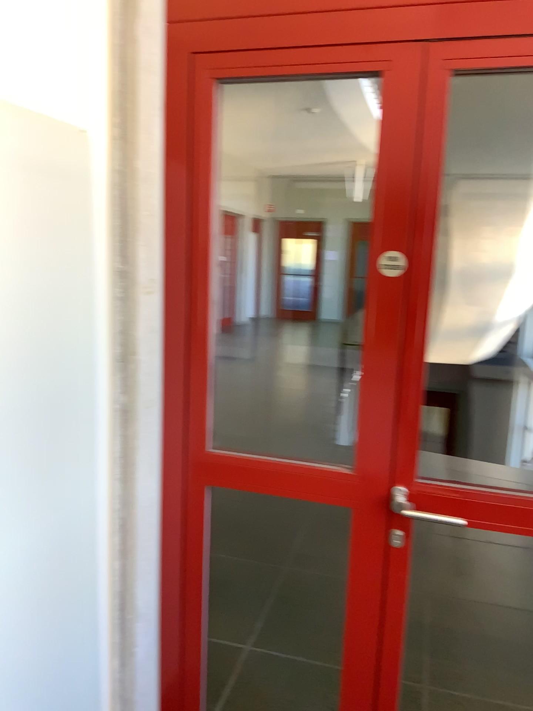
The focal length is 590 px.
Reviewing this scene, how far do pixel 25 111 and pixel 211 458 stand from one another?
93cm

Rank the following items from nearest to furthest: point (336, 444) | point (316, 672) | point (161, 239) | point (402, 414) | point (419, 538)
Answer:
point (402, 414), point (161, 239), point (316, 672), point (419, 538), point (336, 444)

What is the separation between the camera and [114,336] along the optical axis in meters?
1.52

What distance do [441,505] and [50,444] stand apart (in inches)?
37.9

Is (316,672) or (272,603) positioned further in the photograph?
(272,603)

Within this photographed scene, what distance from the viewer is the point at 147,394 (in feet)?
5.17

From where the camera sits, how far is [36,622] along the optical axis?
1.41m

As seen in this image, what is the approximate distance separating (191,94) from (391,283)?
674mm

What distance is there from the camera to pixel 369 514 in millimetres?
1489

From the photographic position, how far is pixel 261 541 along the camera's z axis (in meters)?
3.36

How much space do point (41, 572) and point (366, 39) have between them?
4.77 ft

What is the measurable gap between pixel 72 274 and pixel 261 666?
1.76 m

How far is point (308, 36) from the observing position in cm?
136

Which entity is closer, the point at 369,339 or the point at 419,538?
the point at 369,339

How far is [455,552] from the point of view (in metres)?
3.32

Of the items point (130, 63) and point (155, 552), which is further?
point (155, 552)

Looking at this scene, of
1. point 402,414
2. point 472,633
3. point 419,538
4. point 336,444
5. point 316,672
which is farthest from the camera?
point 336,444

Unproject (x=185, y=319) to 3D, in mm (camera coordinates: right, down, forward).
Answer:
(-208, -74, 1550)

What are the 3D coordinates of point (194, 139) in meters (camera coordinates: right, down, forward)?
(-0.18, -0.52, 1.48)

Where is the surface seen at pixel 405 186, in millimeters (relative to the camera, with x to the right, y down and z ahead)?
(317, -366, 1342)

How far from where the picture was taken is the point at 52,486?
1.45 metres

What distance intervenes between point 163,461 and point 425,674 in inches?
59.8

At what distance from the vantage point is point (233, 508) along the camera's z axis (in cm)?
376
